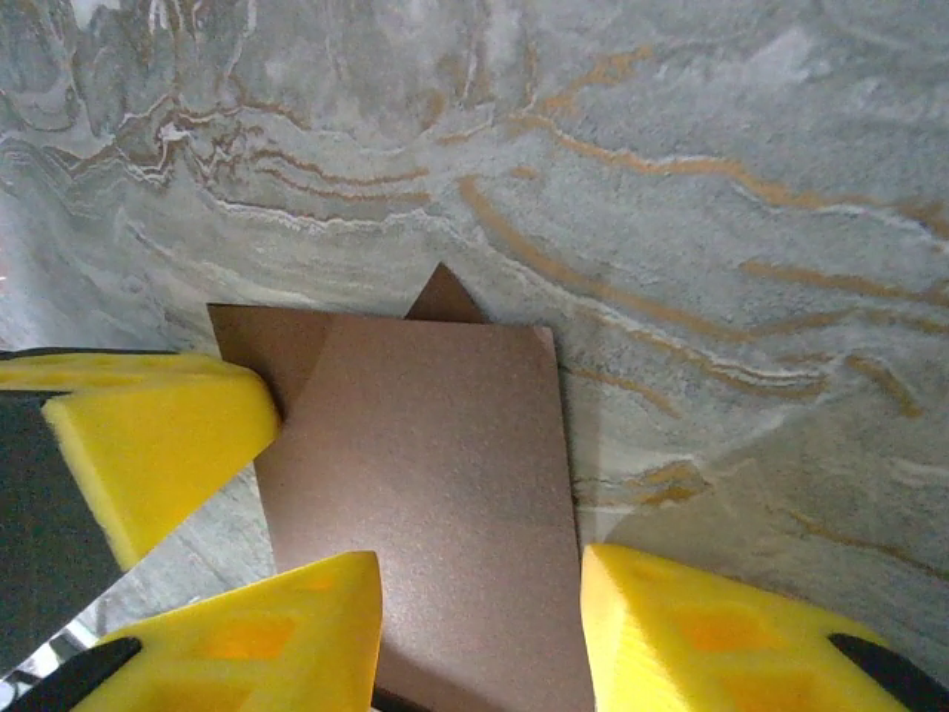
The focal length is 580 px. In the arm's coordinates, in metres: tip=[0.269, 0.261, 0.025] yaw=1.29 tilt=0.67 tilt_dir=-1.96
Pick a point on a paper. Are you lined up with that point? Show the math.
Paper: at (430, 460)
Going straight down, the gripper lands at: (516, 544)
Gap right in the image ≈ -0.019 m
Gap up in the image ≈ 0.011 m
Image right, in the arm's axes = (cos(yaw), sin(yaw)) = (cos(1.29), sin(1.29)) = (0.277, 0.961)
Image up, in the arm's axes = (-sin(yaw), cos(yaw)) = (-0.961, 0.277)
Move = gap right × image right + gap up × image up = -0.019 × (0.277, 0.961) + 0.011 × (-0.961, 0.277) = (-0.016, -0.015) m
New position = tip + move = (0.269, 0.261) + (-0.016, -0.015) = (0.253, 0.246) m
Length of the move = √((-0.016)² + (-0.015)²) = 0.022 m
Lined up (within 0.02 m)? 0.022 ≥ 0.02, so no
